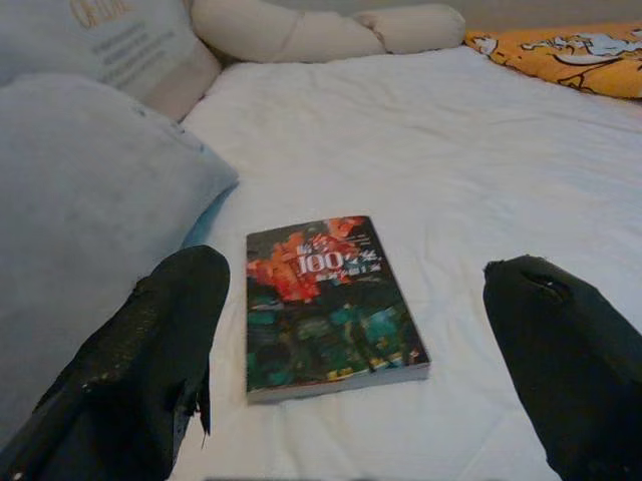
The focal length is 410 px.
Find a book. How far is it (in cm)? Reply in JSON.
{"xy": [326, 304], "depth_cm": 37.7}
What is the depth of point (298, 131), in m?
0.750
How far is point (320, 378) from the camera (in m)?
0.317
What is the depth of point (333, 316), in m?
0.364
